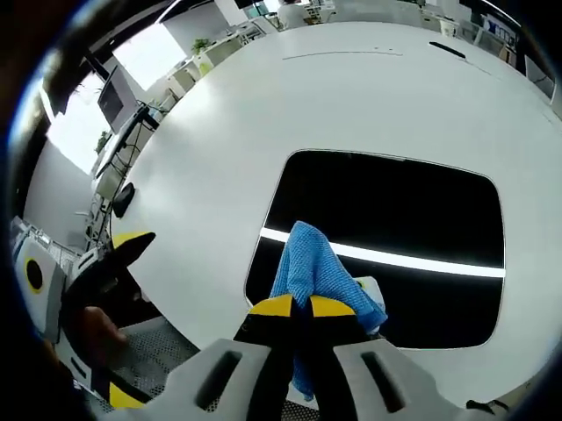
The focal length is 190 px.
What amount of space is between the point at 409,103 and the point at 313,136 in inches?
5.63

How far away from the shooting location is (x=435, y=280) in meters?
0.098

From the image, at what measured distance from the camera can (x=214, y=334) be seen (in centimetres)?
14.0

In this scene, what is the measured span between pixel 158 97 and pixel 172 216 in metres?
4.770

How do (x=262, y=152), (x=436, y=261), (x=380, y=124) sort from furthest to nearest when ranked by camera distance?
(x=262, y=152)
(x=380, y=124)
(x=436, y=261)

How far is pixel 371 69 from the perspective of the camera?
0.757 ft

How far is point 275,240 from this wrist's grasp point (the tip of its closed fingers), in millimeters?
49

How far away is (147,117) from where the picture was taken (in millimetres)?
577

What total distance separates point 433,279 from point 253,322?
0.124 metres

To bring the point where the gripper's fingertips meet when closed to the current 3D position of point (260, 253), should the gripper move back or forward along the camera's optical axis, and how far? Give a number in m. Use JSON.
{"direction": "forward", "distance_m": 0.028}

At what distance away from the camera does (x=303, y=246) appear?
0.379 ft

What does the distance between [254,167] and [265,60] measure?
438 mm

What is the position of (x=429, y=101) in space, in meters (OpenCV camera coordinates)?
(0.192, -0.156, 0.165)

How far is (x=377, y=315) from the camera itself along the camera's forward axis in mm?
93

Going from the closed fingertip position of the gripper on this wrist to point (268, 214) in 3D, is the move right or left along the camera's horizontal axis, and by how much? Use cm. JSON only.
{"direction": "left", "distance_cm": 3.2}

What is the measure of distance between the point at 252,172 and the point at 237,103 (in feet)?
0.659

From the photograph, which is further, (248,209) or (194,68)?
(194,68)

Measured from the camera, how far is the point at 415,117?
0.533ft

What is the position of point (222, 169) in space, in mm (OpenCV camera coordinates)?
(-89, -57, 224)

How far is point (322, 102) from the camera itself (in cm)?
22.0

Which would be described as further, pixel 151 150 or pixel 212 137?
pixel 151 150

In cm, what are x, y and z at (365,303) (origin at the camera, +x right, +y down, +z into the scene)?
(4.4, 5.3, 9.4)

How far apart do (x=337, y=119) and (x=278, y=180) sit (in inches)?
4.13

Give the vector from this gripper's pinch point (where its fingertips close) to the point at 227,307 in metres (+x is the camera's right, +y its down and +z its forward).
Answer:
(-0.069, 0.031, 0.020)

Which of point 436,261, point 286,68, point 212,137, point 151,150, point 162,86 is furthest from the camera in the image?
point 162,86

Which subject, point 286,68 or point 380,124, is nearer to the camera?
point 380,124

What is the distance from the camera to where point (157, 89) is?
2.687 meters
